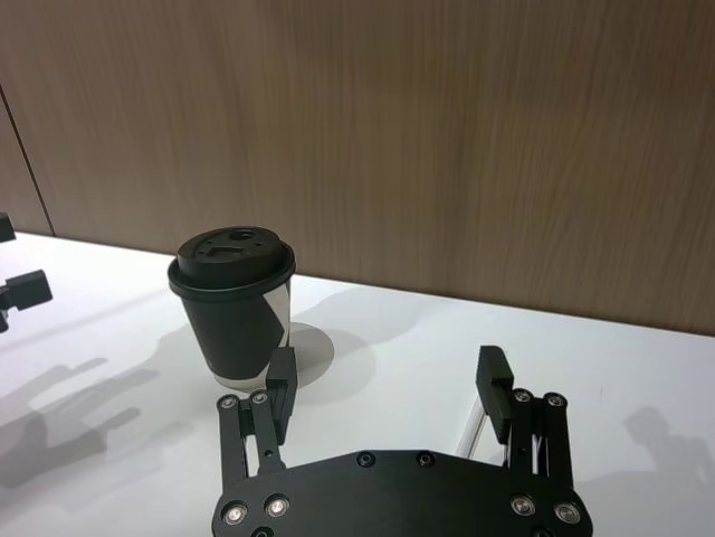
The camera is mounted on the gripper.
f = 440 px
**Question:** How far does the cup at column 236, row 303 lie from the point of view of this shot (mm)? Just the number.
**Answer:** 286

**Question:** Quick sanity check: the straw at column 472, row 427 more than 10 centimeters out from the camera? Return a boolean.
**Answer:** true

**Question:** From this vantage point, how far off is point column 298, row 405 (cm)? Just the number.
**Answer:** 31.9

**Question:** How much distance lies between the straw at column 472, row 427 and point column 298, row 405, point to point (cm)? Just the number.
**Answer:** 12.2

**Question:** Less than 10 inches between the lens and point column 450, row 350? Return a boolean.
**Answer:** false

